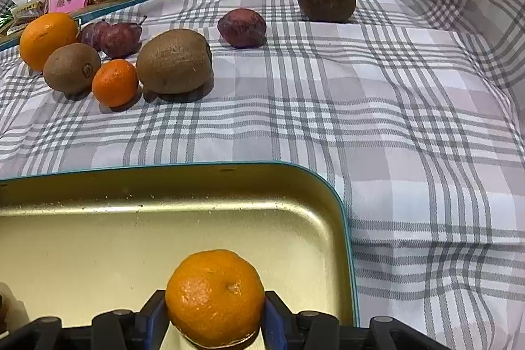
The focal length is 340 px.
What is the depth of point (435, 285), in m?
0.176
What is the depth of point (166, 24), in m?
0.330
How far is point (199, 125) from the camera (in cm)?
23.3
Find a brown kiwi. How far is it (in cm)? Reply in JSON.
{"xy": [174, 61], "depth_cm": 22.5}
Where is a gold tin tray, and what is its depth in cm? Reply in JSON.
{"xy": [73, 247], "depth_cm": 21.7}
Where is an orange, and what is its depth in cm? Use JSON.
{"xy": [214, 291], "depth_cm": 12.5}
